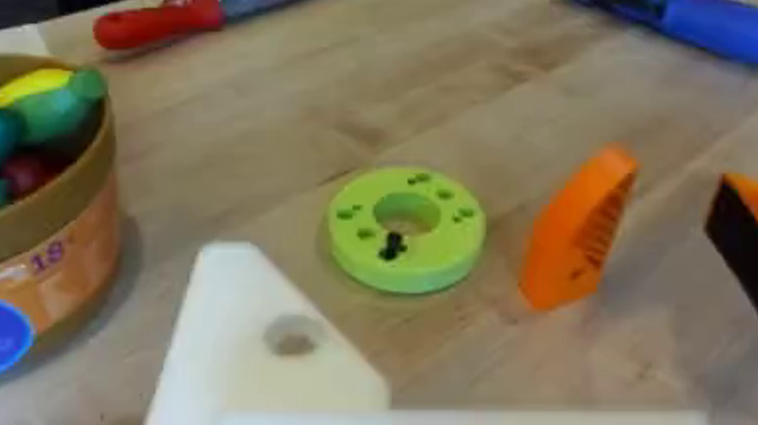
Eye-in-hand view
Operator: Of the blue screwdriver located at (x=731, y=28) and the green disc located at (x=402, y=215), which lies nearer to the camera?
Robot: The green disc.
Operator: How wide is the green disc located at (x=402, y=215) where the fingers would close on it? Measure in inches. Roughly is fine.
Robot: 3 in.
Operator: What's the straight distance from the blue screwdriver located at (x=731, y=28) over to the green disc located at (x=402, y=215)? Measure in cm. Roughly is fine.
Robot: 35 cm.
